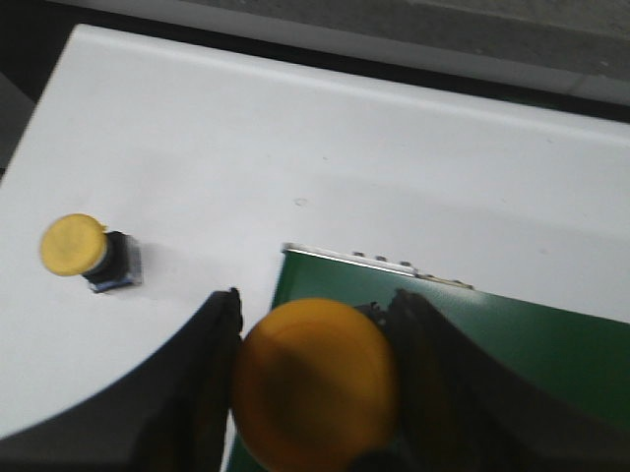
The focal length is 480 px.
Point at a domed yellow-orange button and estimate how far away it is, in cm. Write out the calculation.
Position in the image: (73, 246)
Opposite edges: (40, 244), (106, 244)
Size in the image = 106 - 40 = 66 px
True size ~ 3.7 cm
Depth = focal length * true size / size in the image = 480 * 3.7 / 66 = 26.9 cm
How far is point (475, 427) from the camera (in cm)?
7.5
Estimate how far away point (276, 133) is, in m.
0.383
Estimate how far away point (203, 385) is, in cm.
8.8
